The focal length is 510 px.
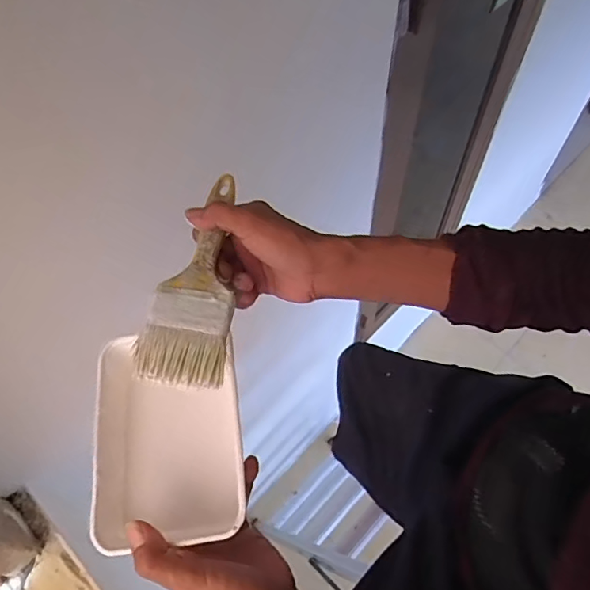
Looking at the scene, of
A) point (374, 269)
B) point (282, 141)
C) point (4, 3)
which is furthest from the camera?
point (282, 141)

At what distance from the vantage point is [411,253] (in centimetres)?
41.7

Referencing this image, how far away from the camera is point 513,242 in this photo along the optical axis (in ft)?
1.424

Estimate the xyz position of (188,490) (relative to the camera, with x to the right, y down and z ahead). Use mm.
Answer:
(-84, 155, 405)

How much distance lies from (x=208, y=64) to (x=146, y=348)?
2.592ft

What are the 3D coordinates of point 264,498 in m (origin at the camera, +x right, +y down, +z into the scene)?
(-0.136, 0.920, 2.317)

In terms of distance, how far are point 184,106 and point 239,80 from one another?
0.124m

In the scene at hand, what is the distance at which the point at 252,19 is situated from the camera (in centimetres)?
90.5

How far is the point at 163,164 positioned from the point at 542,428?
0.909 metres

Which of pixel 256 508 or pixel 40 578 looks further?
pixel 256 508

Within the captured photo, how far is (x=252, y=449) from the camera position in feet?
7.638

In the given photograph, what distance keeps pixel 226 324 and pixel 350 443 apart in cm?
47.8

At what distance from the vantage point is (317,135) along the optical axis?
1.131m

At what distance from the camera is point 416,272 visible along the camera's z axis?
1.380 ft

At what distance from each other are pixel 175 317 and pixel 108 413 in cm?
10.3

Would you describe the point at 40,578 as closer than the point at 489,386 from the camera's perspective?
No

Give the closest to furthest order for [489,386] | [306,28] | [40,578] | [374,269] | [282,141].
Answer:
[374,269], [489,386], [40,578], [306,28], [282,141]

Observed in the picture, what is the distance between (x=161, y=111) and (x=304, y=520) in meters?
1.370

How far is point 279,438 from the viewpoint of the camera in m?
2.326

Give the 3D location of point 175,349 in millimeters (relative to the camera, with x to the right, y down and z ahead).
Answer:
(-86, 39, 369)

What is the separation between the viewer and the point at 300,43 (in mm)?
924

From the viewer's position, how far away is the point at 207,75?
3.301 ft

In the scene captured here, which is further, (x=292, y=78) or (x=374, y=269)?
(x=292, y=78)
